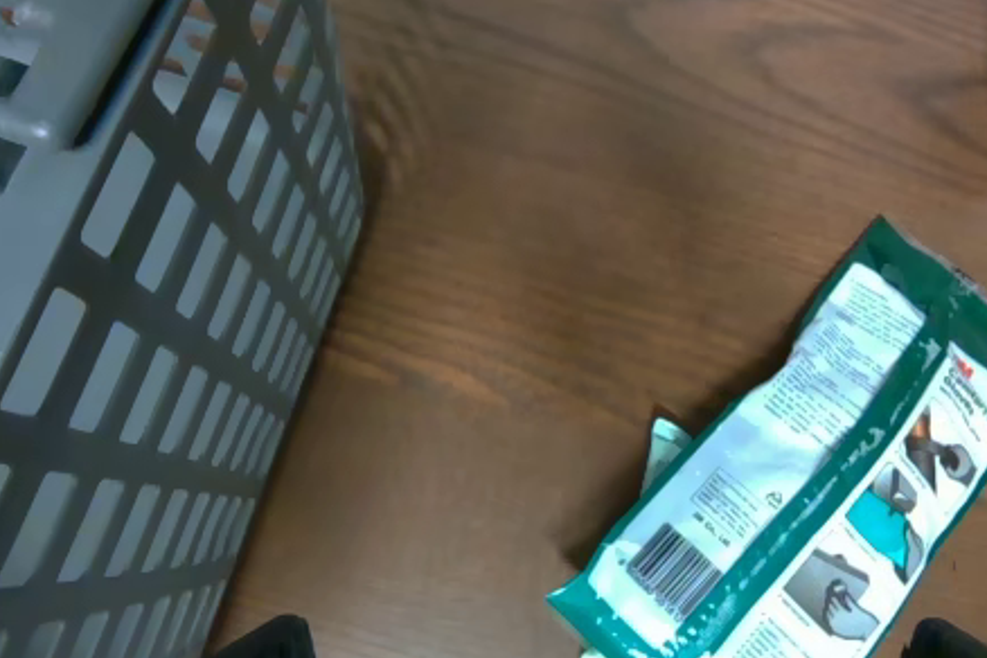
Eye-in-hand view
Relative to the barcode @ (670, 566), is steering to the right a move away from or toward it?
toward

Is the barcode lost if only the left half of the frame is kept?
yes

